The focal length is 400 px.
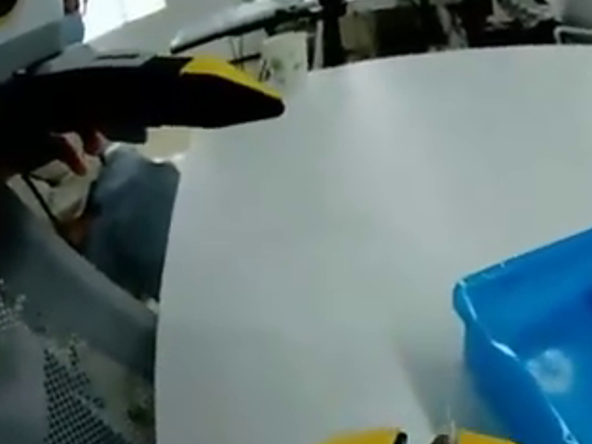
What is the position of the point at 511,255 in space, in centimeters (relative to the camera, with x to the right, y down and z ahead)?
(13.7, 2.1, 22.9)

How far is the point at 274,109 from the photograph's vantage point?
0.515ft

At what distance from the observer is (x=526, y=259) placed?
158mm

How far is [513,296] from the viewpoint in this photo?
0.165 metres

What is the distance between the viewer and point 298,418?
0.181 meters

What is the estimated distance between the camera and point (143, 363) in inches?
9.31

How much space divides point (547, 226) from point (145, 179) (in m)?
0.733

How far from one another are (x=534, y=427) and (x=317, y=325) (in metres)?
0.132

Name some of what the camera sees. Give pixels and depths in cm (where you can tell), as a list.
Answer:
- white table (376, 186): 32.4 cm
- blue container (496, 323)

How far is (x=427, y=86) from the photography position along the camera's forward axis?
50.4cm

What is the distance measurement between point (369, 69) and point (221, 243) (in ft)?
1.410

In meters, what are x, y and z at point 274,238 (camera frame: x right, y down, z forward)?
(-0.016, 0.012, 0.299)

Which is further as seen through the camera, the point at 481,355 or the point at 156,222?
the point at 156,222

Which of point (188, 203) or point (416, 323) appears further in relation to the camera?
point (188, 203)

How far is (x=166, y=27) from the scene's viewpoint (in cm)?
372.1

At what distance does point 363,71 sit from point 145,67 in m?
0.511

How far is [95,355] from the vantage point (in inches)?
8.40

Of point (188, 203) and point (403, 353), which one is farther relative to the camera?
point (188, 203)
